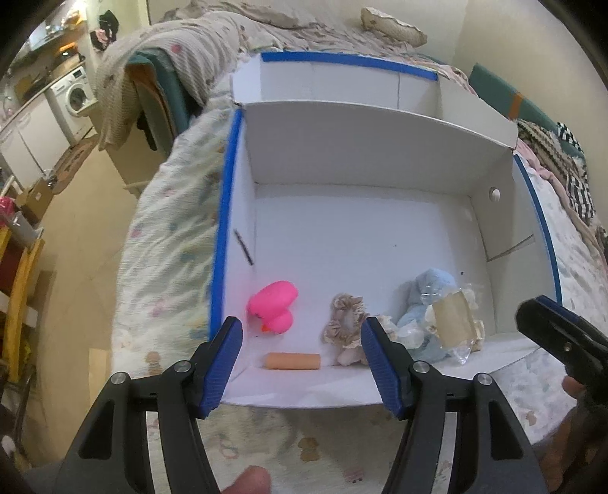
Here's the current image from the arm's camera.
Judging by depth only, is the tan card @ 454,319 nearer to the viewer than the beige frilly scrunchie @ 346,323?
yes
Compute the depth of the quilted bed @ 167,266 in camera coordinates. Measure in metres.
0.251
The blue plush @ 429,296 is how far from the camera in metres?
0.209
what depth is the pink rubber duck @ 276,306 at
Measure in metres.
0.207
